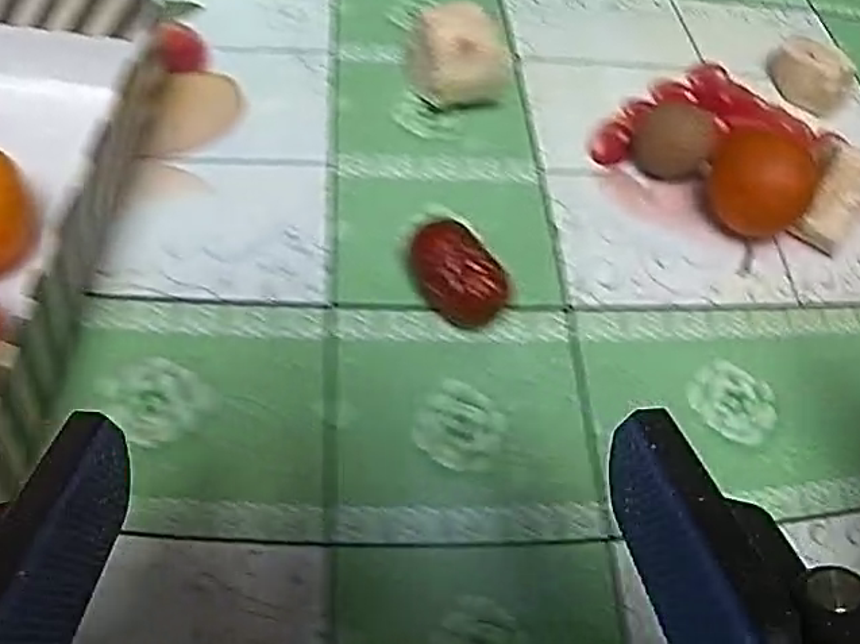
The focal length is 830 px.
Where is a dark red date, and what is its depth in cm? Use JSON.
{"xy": [463, 284], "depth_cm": 18.5}
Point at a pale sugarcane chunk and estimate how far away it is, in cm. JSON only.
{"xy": [457, 46], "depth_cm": 22.6}
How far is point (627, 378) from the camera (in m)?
0.186
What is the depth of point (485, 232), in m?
0.213
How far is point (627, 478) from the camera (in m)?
0.107
